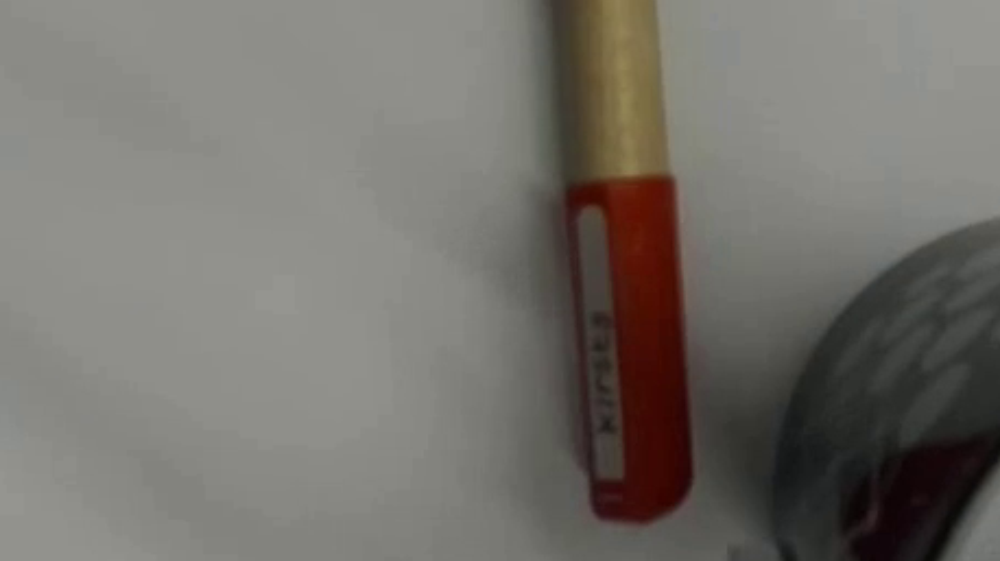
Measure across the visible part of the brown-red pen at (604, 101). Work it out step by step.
Real size ≈ 1.5 cm
Edges: (554, 105), (661, 97)
Size in the image = sqrt((661 - 554)^2 + (105 - 97)^2) = 107 px
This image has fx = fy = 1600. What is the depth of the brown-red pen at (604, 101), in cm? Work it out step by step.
Distance from the camera = focal length * real size / size in the image = 1600 * 1.5 / 107 = 22.4 cm
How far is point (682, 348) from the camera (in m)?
0.225
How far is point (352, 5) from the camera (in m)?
0.223
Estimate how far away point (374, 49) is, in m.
0.224
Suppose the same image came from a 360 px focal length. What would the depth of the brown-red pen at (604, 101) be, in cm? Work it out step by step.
Distance from the camera = focal length * real size / size in the image = 360 * 1.5 / 107 = 5.0 cm
